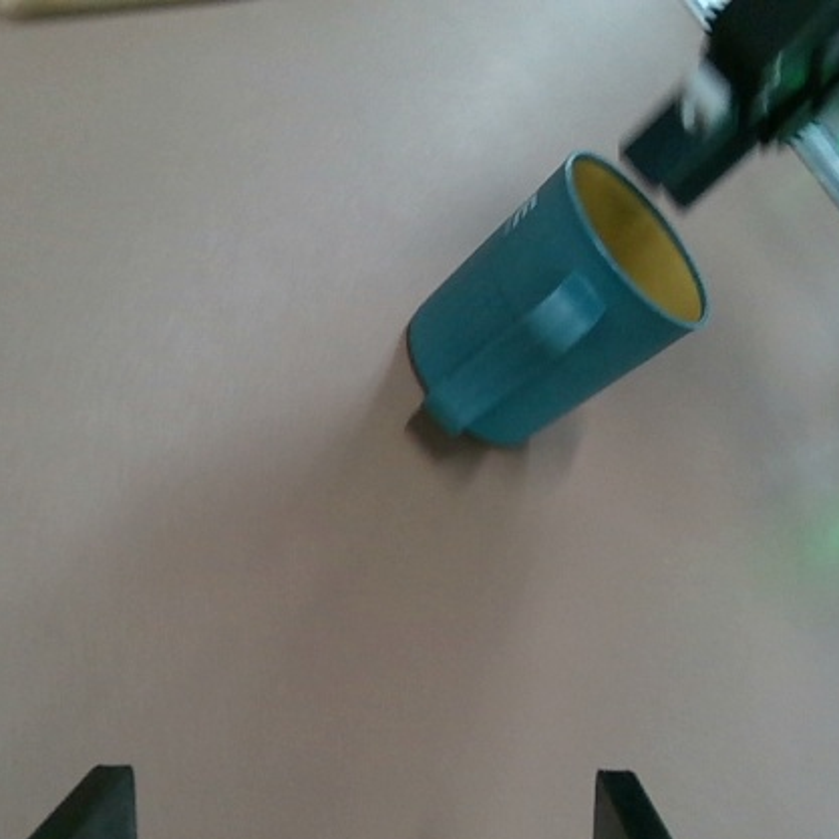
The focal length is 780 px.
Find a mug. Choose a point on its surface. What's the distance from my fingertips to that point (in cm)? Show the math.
Where the fingertips would meet: at (367, 786), depth ≈ 16.4 cm
Mug: at (582, 286), depth ≈ 26.5 cm
Forward = object depth - fingertip depth = 26.5 - 16.4 = 10.1 cm
Right of the fingertips ≈ 6.7 cm
Down from the fingertips ≈ -13.2 cm
Distance = sqrt(forward^2 + right^2 + down^2) = sqrt(10.1^2 + 6.7^2 + (-13.2)^2) = 17.9 cm
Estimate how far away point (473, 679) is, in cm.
26.6
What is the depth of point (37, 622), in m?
0.183
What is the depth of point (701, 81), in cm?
35.0
